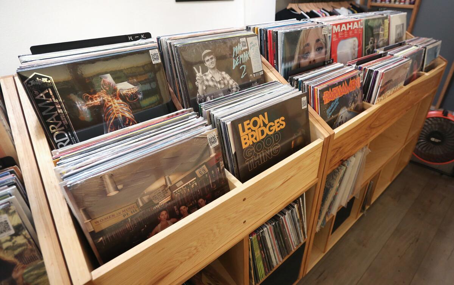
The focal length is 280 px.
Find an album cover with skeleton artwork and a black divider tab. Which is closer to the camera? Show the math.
Album cover with skeleton artwork: pixel (97, 93), depth ≈ 67.9 cm
Black divider tab: pixel (87, 43), depth ≈ 78.3 cm
Depths: 67.9 < 78.3
Closer to the camera: album cover with skeleton artwork
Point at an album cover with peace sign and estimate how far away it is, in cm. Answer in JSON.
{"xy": [218, 66], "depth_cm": 82.9}
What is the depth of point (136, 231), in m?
0.61
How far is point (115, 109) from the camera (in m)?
0.70
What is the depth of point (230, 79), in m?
0.86
